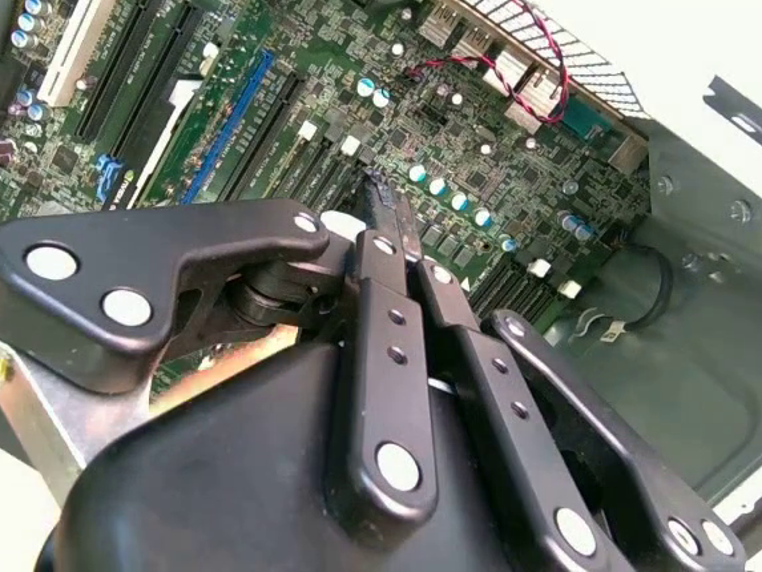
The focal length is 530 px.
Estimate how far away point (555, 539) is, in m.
0.06
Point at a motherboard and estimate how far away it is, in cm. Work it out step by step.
Location: (303, 89)
Endpoints: (4, 125), (635, 135)
Span in the image = √((635 − 4)² + (135 − 125)²) = 631 px
True span ≈ 31.9 cm
Depth = focal length × true span / span in the image = 530 × 31.9 / 631 = 26.8 cm
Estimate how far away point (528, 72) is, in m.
0.23
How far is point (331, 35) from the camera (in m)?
0.26
